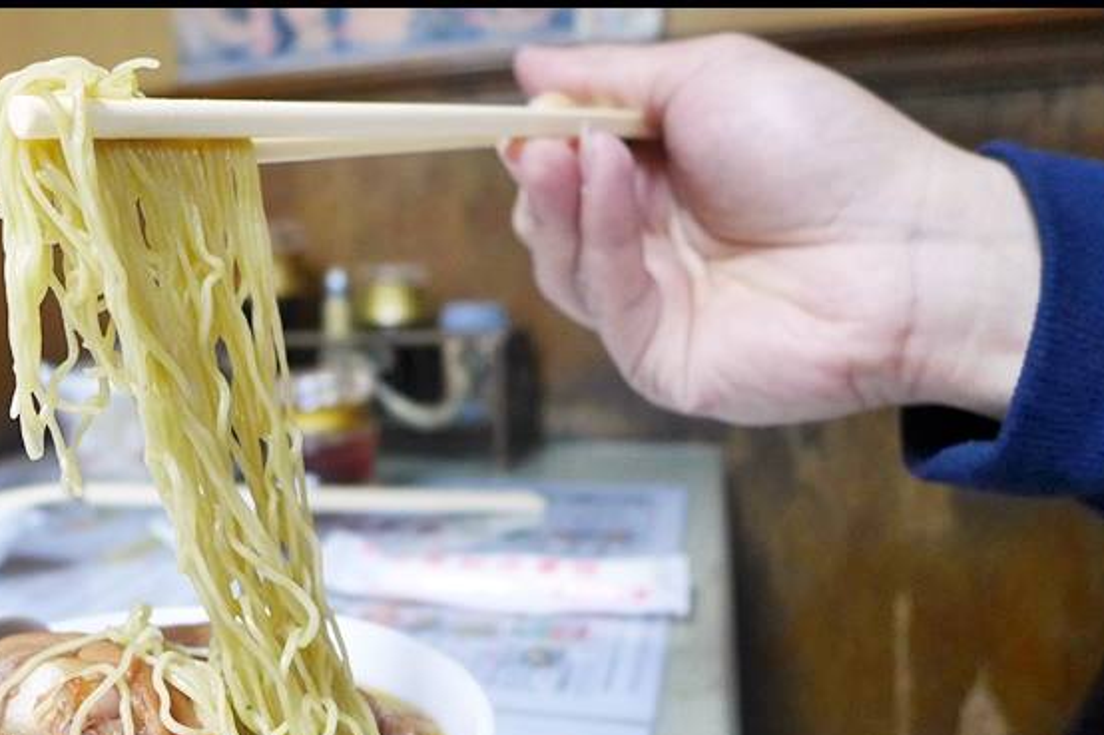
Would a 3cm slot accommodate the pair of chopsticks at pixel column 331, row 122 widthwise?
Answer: Yes
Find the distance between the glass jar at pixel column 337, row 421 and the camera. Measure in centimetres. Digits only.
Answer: 81.4
